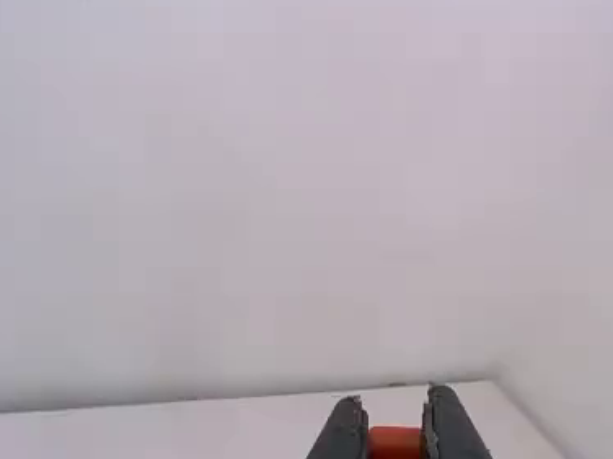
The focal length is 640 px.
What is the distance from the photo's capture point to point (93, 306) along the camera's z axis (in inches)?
22.18

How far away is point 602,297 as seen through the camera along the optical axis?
0.921 meters

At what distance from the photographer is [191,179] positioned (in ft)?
1.774

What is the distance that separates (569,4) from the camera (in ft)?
2.152

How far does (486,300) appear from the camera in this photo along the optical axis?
0.912 m

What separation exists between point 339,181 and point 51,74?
281 millimetres

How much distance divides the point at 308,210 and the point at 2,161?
0.271 metres

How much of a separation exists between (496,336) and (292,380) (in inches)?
15.34

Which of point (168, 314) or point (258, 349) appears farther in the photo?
point (258, 349)

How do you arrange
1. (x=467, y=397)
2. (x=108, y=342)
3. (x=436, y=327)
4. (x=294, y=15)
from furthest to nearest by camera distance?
1. (x=467, y=397)
2. (x=436, y=327)
3. (x=108, y=342)
4. (x=294, y=15)

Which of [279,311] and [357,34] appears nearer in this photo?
[357,34]

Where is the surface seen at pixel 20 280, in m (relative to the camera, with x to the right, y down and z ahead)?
(-0.213, 0.038, 0.514)

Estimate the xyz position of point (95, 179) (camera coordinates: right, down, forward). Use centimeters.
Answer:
(-15.5, -3.8, 49.8)

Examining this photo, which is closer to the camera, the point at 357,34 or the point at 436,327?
the point at 357,34

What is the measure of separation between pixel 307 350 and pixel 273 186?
246 millimetres

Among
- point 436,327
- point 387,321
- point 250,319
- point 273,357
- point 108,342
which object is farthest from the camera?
point 436,327

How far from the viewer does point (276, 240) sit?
629 millimetres

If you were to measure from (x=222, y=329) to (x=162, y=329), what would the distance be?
65mm

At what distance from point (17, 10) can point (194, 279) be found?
0.904ft

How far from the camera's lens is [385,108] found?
1.985 feet

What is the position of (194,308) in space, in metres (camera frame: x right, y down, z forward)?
(-0.103, 0.074, 0.623)

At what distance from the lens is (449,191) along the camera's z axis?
2.387ft

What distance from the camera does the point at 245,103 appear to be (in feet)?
1.722
